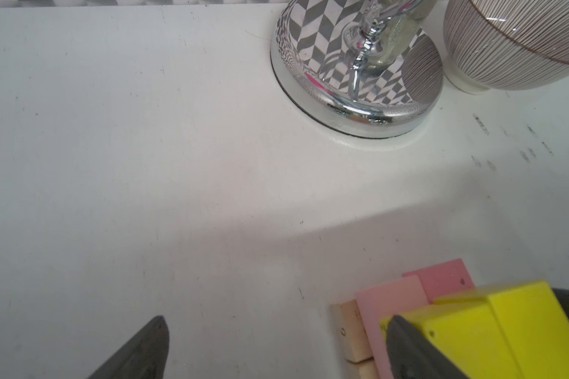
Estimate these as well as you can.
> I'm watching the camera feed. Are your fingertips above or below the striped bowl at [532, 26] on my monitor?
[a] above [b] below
[b] below
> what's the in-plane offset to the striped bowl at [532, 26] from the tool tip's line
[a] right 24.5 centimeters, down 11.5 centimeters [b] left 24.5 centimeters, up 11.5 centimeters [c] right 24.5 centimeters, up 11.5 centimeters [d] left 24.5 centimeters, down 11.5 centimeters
[c] right 24.5 centimeters, up 11.5 centimeters
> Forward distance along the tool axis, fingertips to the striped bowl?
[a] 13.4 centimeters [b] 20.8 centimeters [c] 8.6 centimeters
[b] 20.8 centimeters
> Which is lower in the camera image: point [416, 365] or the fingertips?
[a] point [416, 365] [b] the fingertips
[a] point [416, 365]
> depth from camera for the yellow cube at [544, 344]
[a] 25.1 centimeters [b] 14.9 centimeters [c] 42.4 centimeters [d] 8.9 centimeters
[d] 8.9 centimeters
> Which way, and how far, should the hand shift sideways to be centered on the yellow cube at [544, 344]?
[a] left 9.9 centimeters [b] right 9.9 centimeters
[b] right 9.9 centimeters
